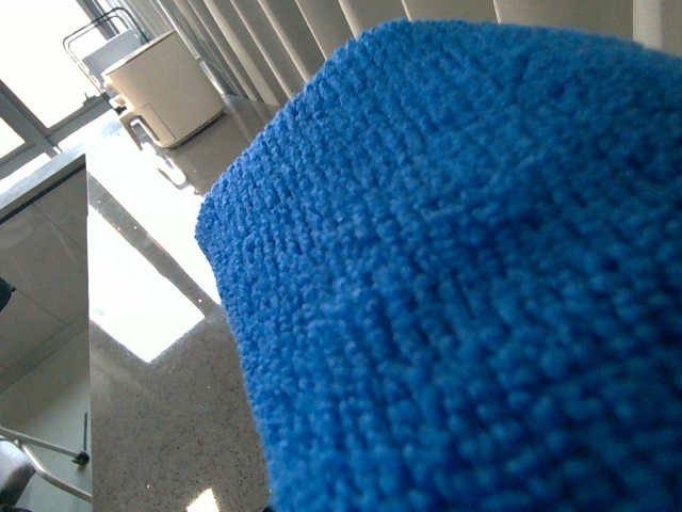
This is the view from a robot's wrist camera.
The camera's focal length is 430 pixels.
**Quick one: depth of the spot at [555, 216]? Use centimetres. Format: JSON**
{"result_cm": 6.1}

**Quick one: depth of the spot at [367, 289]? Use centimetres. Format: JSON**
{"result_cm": 6.6}

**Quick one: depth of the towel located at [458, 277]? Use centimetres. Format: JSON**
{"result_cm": 6.3}

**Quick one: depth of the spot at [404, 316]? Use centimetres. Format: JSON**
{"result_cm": 6.2}

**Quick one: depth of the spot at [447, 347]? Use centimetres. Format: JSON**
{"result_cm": 5.8}

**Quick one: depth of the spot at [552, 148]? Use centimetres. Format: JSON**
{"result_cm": 6.5}

